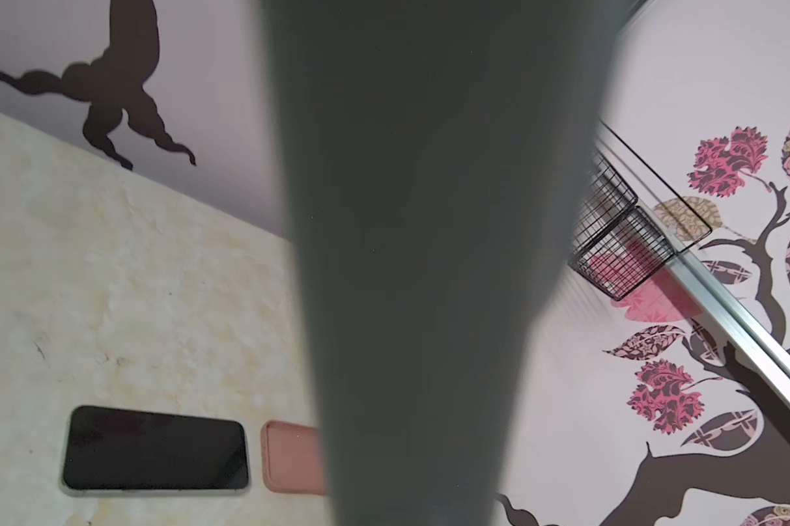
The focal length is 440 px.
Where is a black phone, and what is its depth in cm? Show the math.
Location: (129, 449)
Opposite edges: (155, 413), (155, 491)
Apparent size = 491 - 413 = 78 px
Actual size ≈ 6.6 cm
Distance = focal length * actual size / apparent size = 440 * 6.6 / 78 = 37.2 cm
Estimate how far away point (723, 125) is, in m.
0.568
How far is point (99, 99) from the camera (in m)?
0.569
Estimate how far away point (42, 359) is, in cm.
36.6
